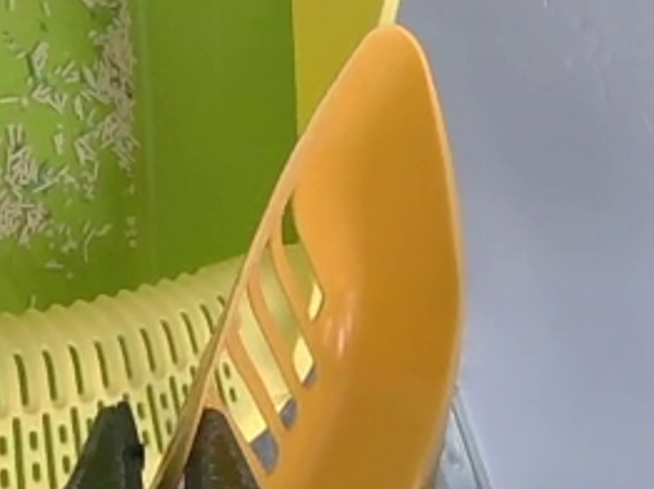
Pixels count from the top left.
lens-to-spot at pixel (298, 412) distance (cm):
21.4
depth reading for the spot at pixel (375, 188) (cm):
20.5
depth to the spot at pixel (485, 91) (cm):
60.9
the spot at pixel (370, 407) z distance from camera (cm):
22.0
shallower of the spot at pixel (358, 96) and the spot at pixel (13, 447):
spot at pixel (358, 96)
depth to the spot at pixel (81, 350) (cm):
31.4
